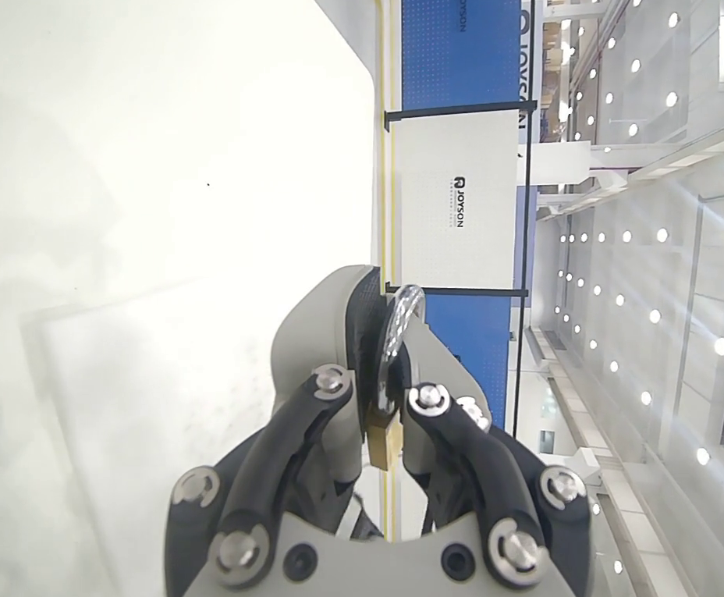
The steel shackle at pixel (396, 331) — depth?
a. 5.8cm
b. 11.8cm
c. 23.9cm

b. 11.8cm

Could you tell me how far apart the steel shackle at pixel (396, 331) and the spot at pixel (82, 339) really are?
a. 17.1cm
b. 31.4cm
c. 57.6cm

a. 17.1cm

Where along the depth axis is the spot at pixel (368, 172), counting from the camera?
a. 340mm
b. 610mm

b. 610mm

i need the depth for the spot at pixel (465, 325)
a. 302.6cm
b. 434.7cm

a. 302.6cm

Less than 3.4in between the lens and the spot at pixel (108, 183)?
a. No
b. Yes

a. No

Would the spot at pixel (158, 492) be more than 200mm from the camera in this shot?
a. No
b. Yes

b. Yes

